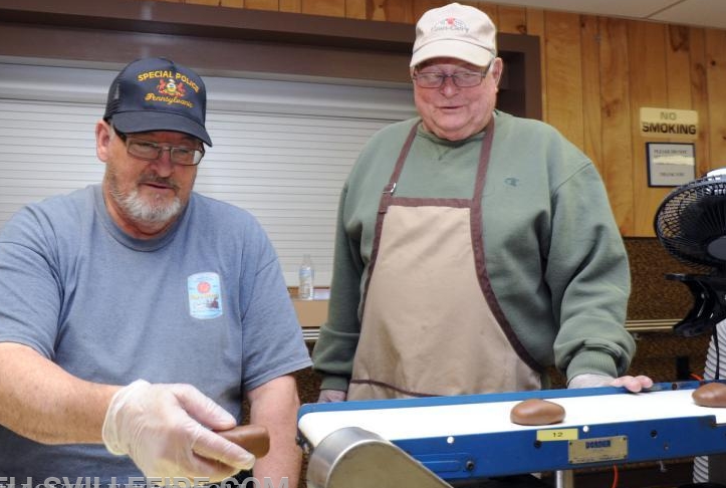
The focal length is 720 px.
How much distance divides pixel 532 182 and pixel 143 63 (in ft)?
2.98

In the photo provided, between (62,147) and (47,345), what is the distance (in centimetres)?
245

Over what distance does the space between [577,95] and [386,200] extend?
2.47 meters

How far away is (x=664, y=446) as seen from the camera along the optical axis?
1.05m

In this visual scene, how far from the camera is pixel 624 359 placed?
152 cm

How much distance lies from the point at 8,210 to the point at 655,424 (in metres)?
3.19

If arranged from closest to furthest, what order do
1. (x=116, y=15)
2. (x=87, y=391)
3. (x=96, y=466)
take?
(x=87, y=391) < (x=96, y=466) < (x=116, y=15)

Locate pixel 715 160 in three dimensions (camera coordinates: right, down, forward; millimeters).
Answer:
(2039, -485, 4179)

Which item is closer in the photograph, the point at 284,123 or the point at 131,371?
the point at 131,371

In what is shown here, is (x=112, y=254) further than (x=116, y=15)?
No

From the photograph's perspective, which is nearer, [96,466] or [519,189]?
[96,466]

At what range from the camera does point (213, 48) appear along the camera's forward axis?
3.48 meters

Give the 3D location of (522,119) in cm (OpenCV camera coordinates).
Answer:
(41, -32, 184)

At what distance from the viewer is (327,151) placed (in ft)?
12.6

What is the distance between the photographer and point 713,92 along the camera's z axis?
4197mm

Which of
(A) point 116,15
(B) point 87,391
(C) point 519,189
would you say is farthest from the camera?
(A) point 116,15

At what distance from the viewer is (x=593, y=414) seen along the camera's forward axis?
1.10 metres

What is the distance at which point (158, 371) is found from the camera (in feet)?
4.61

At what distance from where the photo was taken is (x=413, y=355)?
1.66m

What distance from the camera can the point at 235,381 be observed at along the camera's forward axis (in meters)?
1.52

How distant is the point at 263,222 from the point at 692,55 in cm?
263

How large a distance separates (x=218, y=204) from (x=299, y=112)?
219 centimetres

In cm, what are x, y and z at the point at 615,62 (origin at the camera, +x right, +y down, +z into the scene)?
(140, -100, 399)
